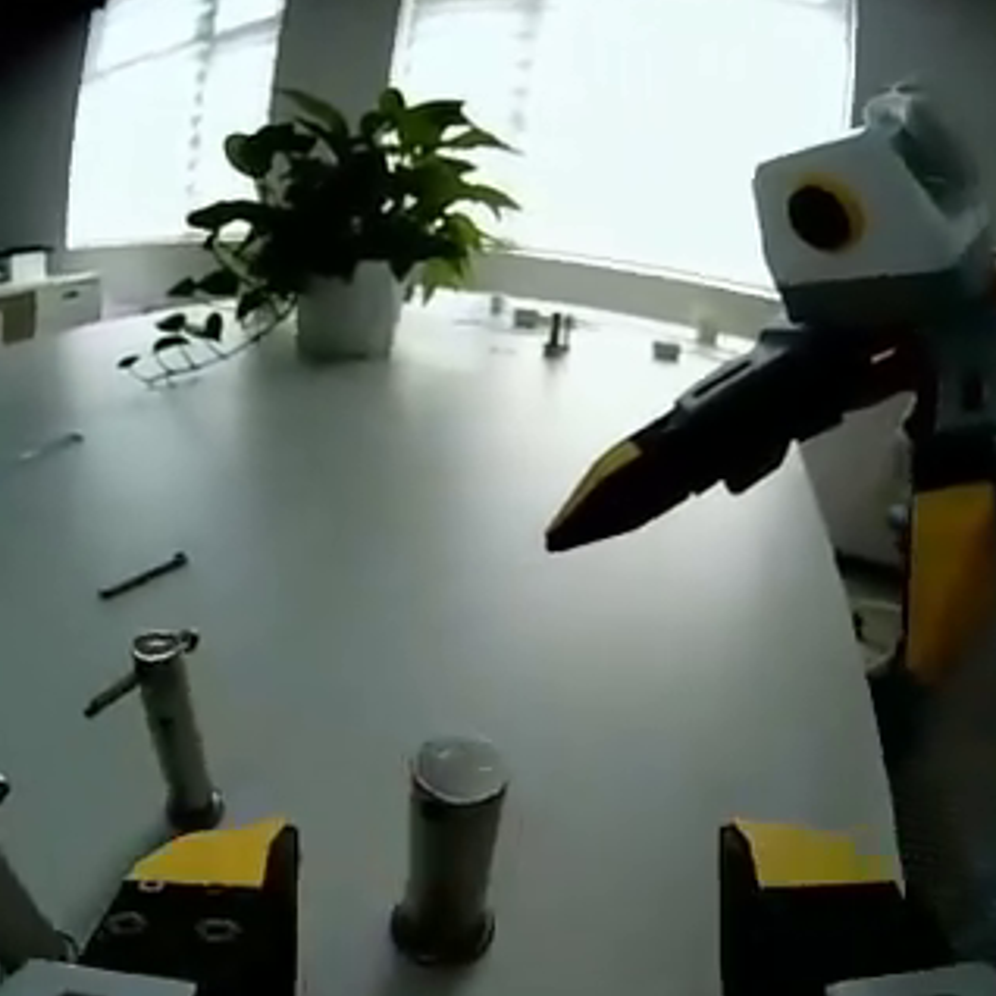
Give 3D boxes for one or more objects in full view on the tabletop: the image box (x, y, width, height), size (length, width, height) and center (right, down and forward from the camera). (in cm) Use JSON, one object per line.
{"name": "metal cylinder pin", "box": [392, 739, 115, 226], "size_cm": [2.3, 1.7, 6.5], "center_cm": [-1.2, 8.4, 13.1]}

